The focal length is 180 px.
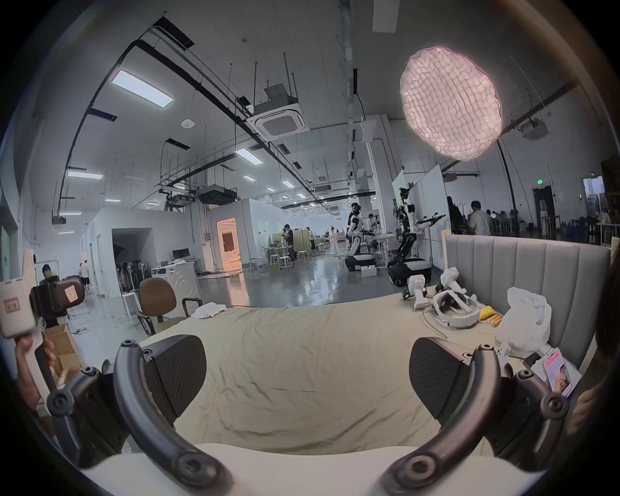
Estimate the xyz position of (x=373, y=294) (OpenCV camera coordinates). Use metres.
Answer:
(0.947, 0.696, 2.599)

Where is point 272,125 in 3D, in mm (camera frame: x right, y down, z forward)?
(-734, -2416, 3030)

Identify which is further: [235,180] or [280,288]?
[235,180]

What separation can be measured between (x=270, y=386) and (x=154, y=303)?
1.522m

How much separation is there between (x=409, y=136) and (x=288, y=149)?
16.991ft

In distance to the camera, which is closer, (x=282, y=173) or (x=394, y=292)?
(x=394, y=292)

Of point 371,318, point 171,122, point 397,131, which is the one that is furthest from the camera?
point 397,131

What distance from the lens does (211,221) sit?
7.562 meters

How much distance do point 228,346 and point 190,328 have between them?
460 mm

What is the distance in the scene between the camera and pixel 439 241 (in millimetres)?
2712

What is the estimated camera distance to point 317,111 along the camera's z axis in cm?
502.9

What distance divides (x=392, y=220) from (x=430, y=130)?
4860 millimetres

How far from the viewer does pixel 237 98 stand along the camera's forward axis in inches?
140.98

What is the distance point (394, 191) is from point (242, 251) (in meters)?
6.092

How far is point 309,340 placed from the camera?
2.583ft

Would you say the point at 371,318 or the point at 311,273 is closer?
the point at 371,318

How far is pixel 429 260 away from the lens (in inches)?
127.91

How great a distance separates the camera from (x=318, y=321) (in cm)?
98.5

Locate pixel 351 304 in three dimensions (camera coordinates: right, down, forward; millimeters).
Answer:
(273, 371, 1145)

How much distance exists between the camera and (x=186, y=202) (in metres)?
6.694

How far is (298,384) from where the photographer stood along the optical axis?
50.0 cm

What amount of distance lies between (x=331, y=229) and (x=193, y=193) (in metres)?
5.817

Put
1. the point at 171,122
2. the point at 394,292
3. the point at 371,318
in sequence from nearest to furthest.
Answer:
the point at 371,318 < the point at 394,292 < the point at 171,122
